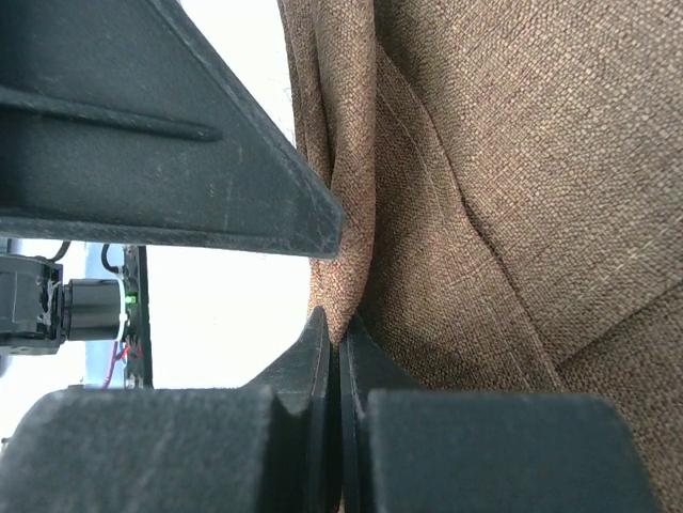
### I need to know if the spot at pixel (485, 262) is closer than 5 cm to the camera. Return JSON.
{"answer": false}

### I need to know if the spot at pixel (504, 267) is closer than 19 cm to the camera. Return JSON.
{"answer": true}

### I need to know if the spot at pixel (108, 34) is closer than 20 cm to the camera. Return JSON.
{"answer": true}

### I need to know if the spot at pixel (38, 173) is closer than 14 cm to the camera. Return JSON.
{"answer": true}

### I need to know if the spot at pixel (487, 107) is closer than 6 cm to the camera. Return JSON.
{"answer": false}

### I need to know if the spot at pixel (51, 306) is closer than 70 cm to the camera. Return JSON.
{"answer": true}

